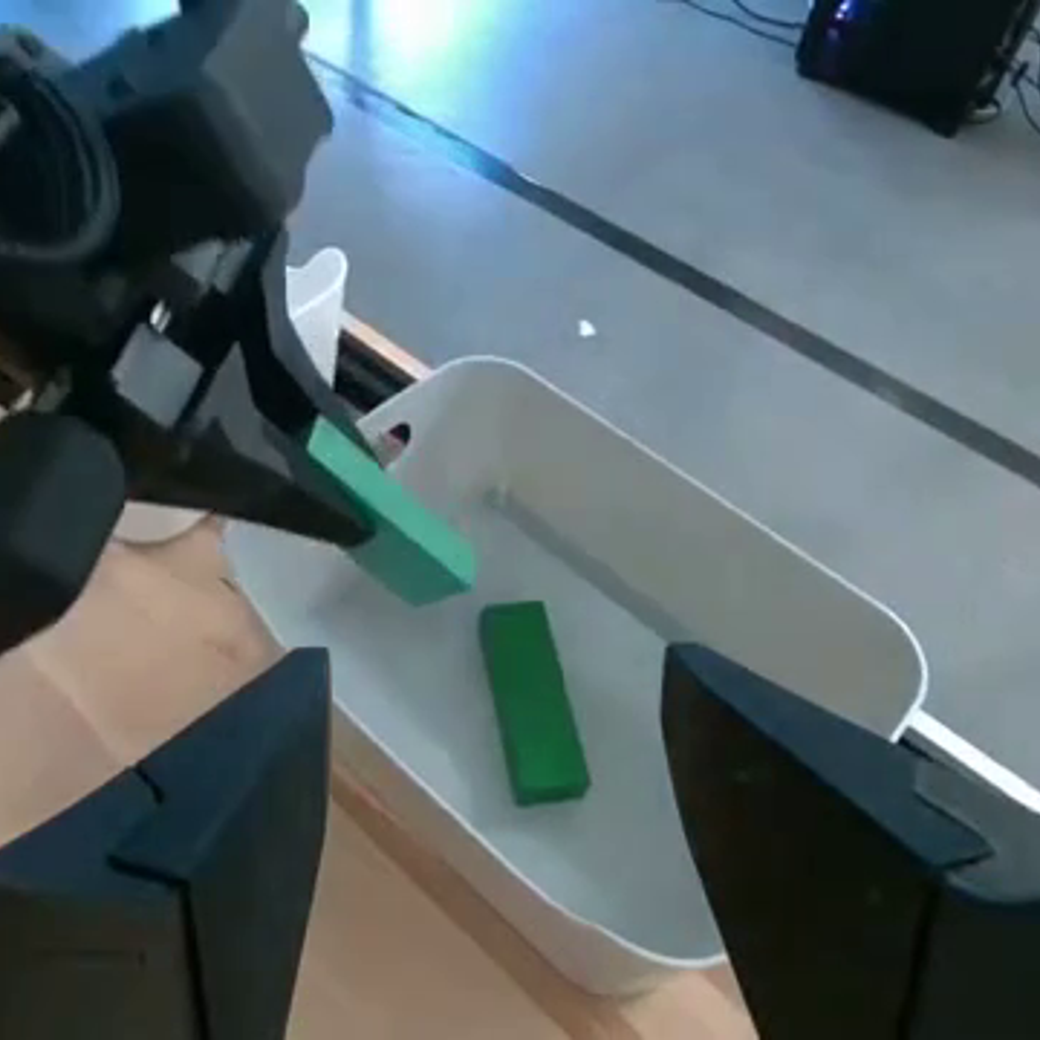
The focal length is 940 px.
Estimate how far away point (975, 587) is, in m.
1.507
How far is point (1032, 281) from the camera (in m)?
2.053
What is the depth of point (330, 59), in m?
2.544
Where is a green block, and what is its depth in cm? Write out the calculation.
Location: (547, 764)
Edges: (513, 604), (554, 802)
Size in pixels = √((554 - 513)² + (802 - 604)²) = 202 px
Physical size ≈ 7.6 cm
Distance from the camera = focal length × physical size / size in pixels = 940 × 7.6 / 202 = 35.4 cm
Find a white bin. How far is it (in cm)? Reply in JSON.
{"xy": [611, 538], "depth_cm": 37.0}
